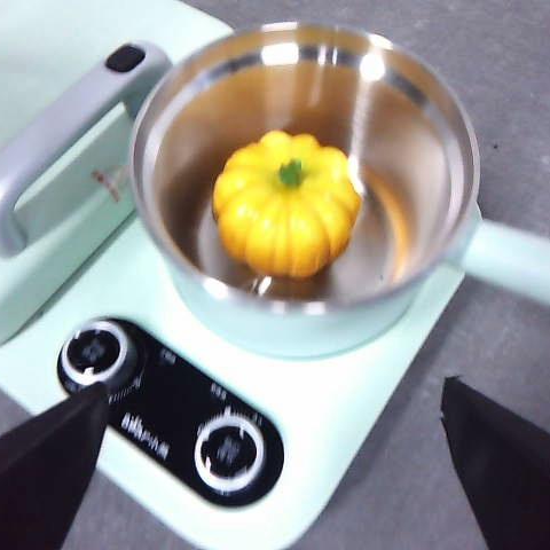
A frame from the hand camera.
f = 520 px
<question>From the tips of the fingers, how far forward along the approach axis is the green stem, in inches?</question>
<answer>6.2 inches more.</answer>
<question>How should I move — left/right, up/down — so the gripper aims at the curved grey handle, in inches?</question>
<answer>The move is 4.4 inches to the left and 1.5 inches up.</answer>
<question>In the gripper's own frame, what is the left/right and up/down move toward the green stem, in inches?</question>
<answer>Go 0.3 inches to the right and 1.0 inches up.</answer>
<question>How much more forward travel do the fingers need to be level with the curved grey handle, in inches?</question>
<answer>6.0 inches.</answer>
